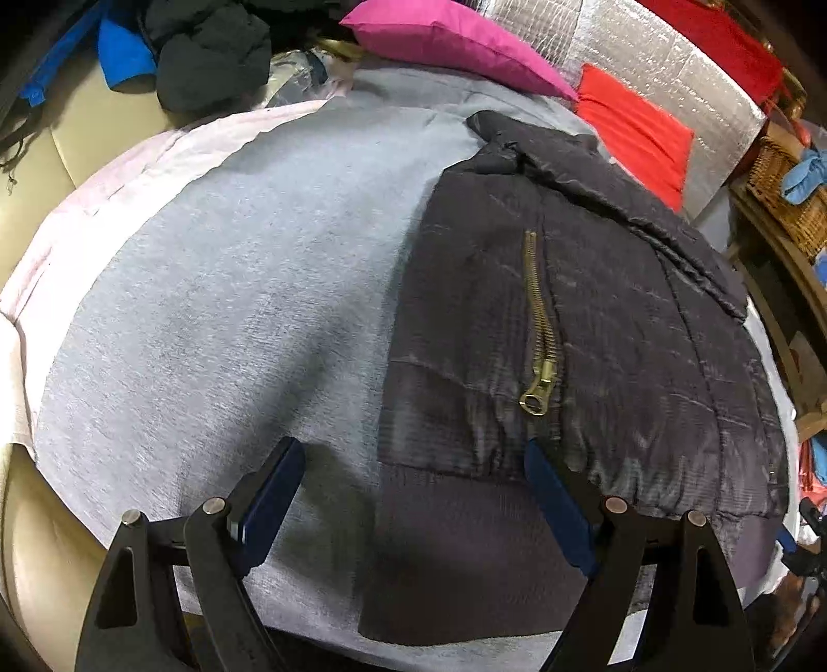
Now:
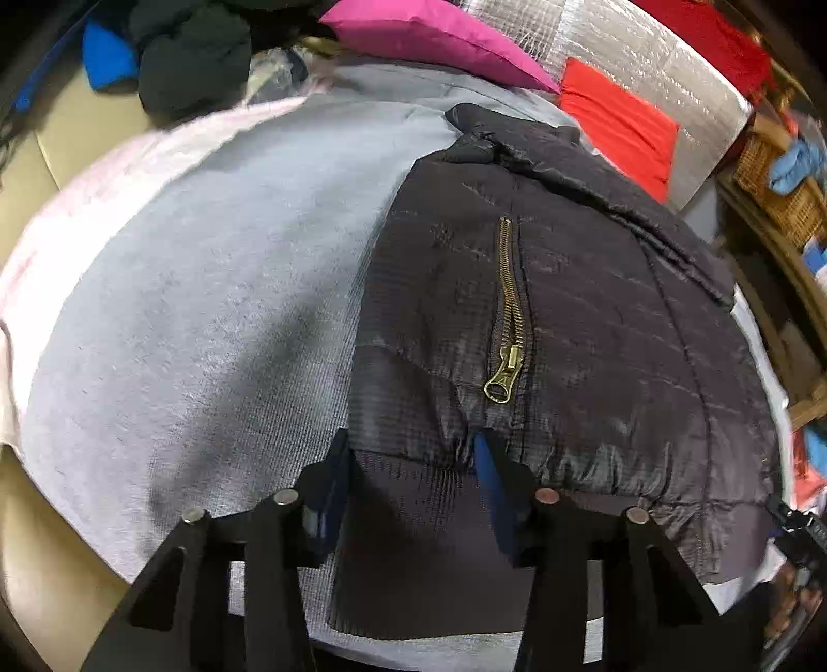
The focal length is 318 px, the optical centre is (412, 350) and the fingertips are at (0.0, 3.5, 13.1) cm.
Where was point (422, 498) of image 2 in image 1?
[459, 513]
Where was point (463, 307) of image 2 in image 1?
[497, 321]
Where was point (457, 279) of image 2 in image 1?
[489, 293]
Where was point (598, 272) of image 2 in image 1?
[619, 286]
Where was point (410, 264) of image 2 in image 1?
[443, 277]
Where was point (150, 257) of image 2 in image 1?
[173, 261]
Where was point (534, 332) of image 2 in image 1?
[564, 347]
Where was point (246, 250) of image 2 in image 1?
[275, 259]
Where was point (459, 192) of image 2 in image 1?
[487, 204]
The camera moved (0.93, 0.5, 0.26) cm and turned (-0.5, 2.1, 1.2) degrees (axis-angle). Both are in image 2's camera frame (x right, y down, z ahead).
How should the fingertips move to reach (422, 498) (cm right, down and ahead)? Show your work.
In image 1: (459, 513)
Lens distortion: too large to triangulate
Estimated depth ≈ 9.9 cm
Right of the camera ≈ 0.3 cm
Down from the camera ≈ 5.0 cm
From the fingertips = (right, down, depth) − fingertips = (0.3, 5.0, 9.9) − (0.0, 3.5, 13.1) = (0.3, 1.5, -3.2) cm
Is that point where the fingertips would close? maybe
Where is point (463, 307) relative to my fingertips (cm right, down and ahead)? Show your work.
In image 1: (497, 321)
Lens distortion: small
Without the rotation = (497, 321) rotated by (0.5, -2.1, -1.2) degrees = (484, 317)
Parallax in x = 484 − 463 = 21 px
Pixels from centre = 484 − 412 = 72 px
Depth = (focal length × move right − pixels from centre × move ahead) ÷ parallax = (318 × 0.93 − 72 × 0.26) ÷ 21 = (295.74 − 18.72) ÷ 21 = 277.02 ÷ 21 = 13.2 cm
Right of the camera = (x − centre x) × depth ÷ focal length = (463 − 412) × 13.2 ÷ 318 = 2.1 cm
Down from the camera = (y − centre y) × depth ÷ focal length = (307 − 350) × 13.2 ÷ 318 = -1.8 cm
From the fingertips = (right, down, depth) − fingertips = (2.1, -1.8, 13.2) − (0.0, 3.5, 13.1) = (2.1, -5.3, 0.1) cm
Is that point where the fingertips would close? no
